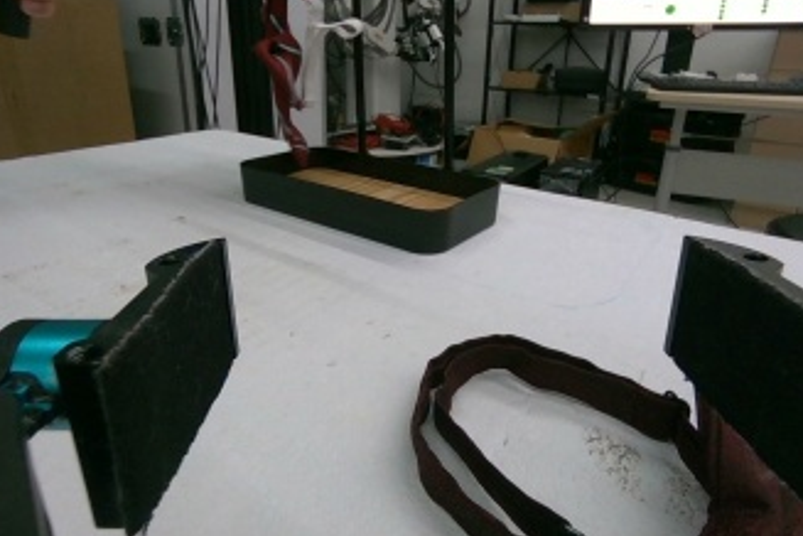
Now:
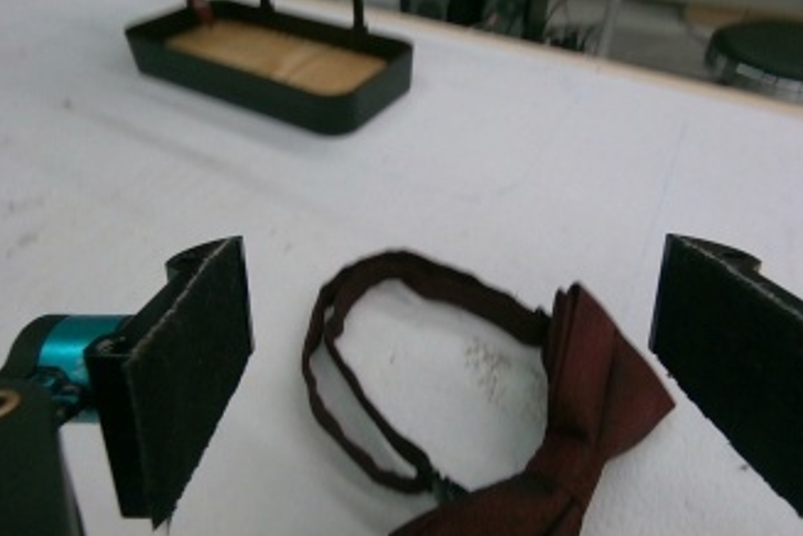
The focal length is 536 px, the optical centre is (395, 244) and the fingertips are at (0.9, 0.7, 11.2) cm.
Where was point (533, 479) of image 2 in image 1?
out of view
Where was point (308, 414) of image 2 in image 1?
[418, 486]
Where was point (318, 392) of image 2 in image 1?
[435, 455]
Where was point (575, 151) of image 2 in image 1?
[669, 275]
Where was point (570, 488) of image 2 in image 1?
out of view
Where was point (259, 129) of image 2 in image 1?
[354, 244]
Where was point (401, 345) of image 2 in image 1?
[514, 429]
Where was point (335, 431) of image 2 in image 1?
[452, 499]
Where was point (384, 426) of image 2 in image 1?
[513, 491]
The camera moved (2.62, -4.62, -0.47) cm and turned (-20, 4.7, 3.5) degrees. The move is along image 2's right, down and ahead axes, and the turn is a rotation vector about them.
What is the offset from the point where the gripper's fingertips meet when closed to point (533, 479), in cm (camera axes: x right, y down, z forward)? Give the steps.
Same point in image 1: out of view, so can't triangulate
Depth ≈ 15.3 cm
Right of the camera = (x - centre x) * depth / focal length = (533 - 395) * 15.3 / 536 = 3.9 cm
Down from the camera = (y - centre y) * depth / focal length = (479 - 244) * 15.3 / 536 = 6.7 cm
From the fingertips = (right, down, depth) - fingertips = (3.9, 6.7, 15.3) - (0.9, 0.7, 11.2) = (3.0, 6.0, 4.1) cm
Between the fingers? no
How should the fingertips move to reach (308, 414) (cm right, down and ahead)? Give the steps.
Same point in image 1: (418, 486)
Lens distortion: small
With the camera's turn undone = (418, 486) rotated by (20, -4.7, -3.5) degrees = (382, 284)
Parallax in y = 284 - 414 = -130 px
Pixels from centre = 284 - 244 = 40 px
Depth = (focal length * move down - pixels from centre * move ahead) / parallax = (536 * (-4.62) - 40 * (-0.47)) / (-130) = (-2476.32 - (-18.8)) / (-130) = -2457.52 / (-130) = 18.9 cm
Right of the camera = (x - centre x) * depth / focal length = (308 - 395) * 18.9 / 536 = -3.1 cm
Down from the camera = (y - centre y) * depth / focal length = (414 - 244) * 18.9 / 536 = 6.0 cm
From the fingertips = (right, down, depth) - fingertips = (-3.1, 6.0, 18.9) - (0.9, 0.7, 11.2) = (-4.0, 5.3, 7.7) cm
Between the fingers? no
